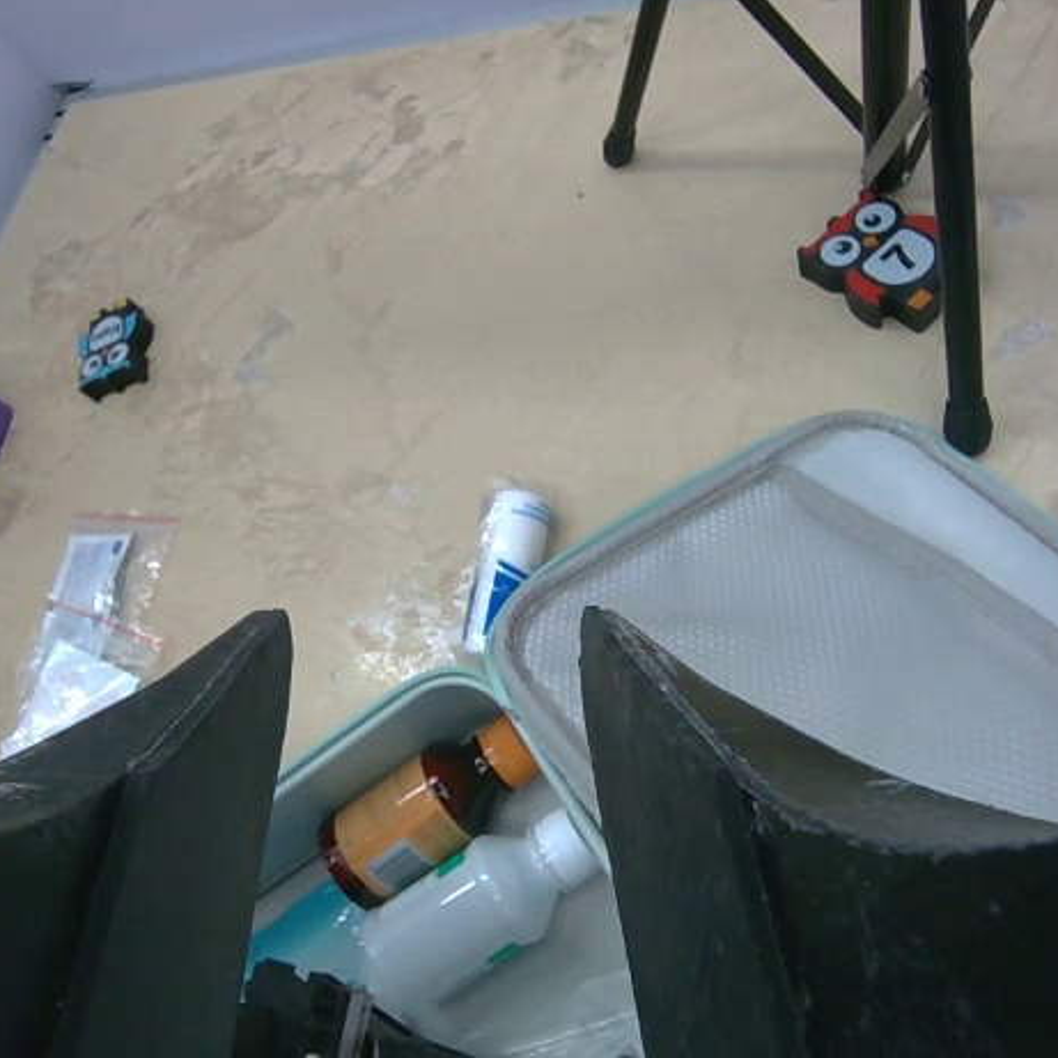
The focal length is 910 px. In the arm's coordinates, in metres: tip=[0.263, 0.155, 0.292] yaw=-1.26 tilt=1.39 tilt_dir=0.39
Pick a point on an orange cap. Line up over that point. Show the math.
Orange cap: at (508, 758)
Spot straight below the gripper: (721, 854)
Gap right in the image ≈ -0.074 m
Gap up in the image ≈ 0.038 m
Image right, in the arm's axes = (cos(yaw), sin(yaw)) = (cos(-1.26), sin(-1.26)) = (0.306, -0.952)
Image up, in the arm's axes = (-sin(yaw), cos(yaw)) = (0.952, 0.306)
Move = gap right × image right + gap up × image up = -0.074 × (0.306, -0.952) + 0.038 × (0.952, 0.306) = (0.014, 0.082) m
Goal = tip + move = (0.263, 0.155) + (0.014, 0.082) = (0.277, 0.237) m
Length of the move = √(0.014² + 0.082²) = 0.083 m
Lined up before moving (within 0.02 m)? 0.083 ≥ 0.02, so no
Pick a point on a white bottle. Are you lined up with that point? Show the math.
White bottle: at (489, 898)
Spot straight below the gripper: (721, 854)
Gap right in the image ≈ -0.082 m
Gap up in the image ≈ -0.017 m
Image right, in the arm's axes = (cos(yaw), sin(yaw)) = (cos(-1.26), sin(-1.26)) = (0.306, -0.952)
Image up, in the arm's axes = (-sin(yaw), cos(yaw)) = (0.952, 0.306)
Move = gap right × image right + gap up × image up = -0.082 × (0.306, -0.952) + (-0.017) × (0.952, 0.306) = (-0.041, 0.073) m
Goal = tip + move = (0.263, 0.155) + (-0.041, 0.073) = (0.222, 0.228) m
Length of the move = √((-0.041)² + 0.073²) = 0.084 m
Lined up (within 0.02 m)? 0.084 ≥ 0.02, so no
